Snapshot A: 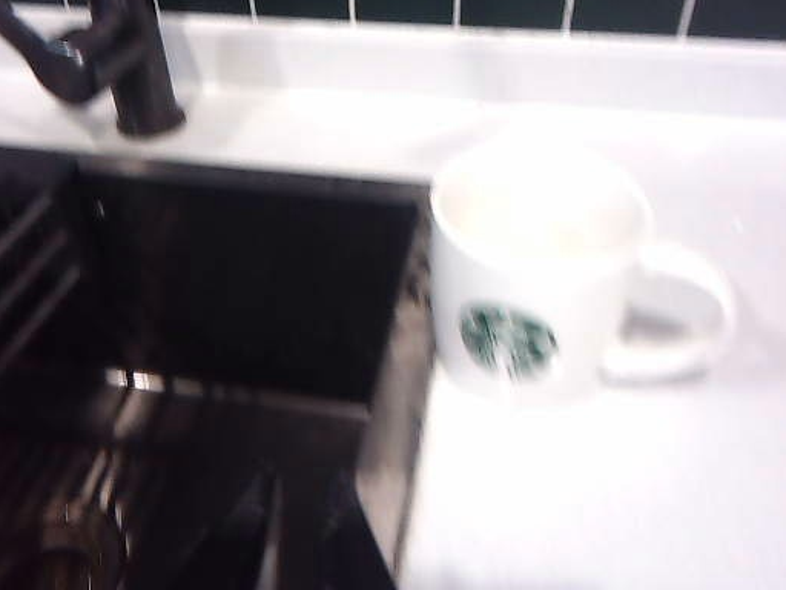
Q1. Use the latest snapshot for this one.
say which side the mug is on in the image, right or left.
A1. Right.

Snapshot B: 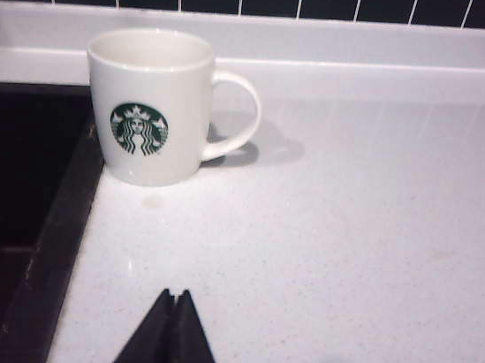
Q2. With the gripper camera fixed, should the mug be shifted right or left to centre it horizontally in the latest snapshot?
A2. Right.

